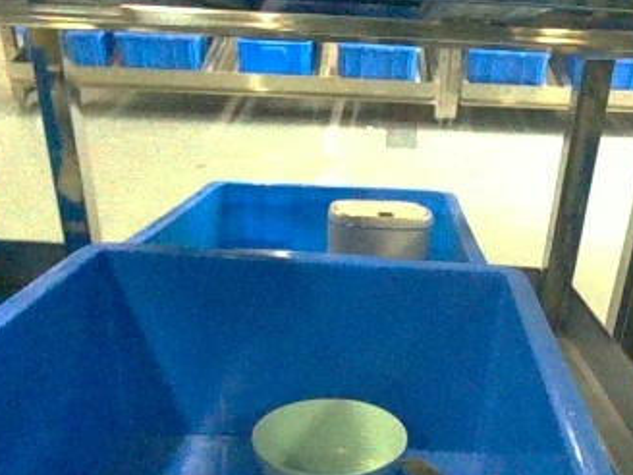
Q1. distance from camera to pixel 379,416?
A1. Estimated at 62.2 centimetres.

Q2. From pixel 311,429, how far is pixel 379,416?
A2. Best guess: 5.8 centimetres.

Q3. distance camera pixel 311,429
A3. 63.3 centimetres or so.

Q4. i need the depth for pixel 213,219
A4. 100.6 centimetres.

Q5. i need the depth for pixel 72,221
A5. 106.8 centimetres or so.

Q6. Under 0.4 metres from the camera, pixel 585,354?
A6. nope

